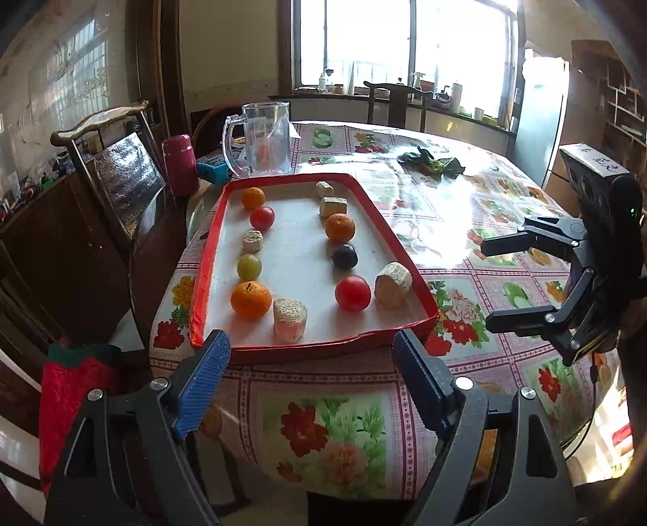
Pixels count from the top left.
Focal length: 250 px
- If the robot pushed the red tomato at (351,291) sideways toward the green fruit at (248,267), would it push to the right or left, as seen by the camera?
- left
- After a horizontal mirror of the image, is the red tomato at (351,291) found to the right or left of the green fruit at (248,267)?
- left
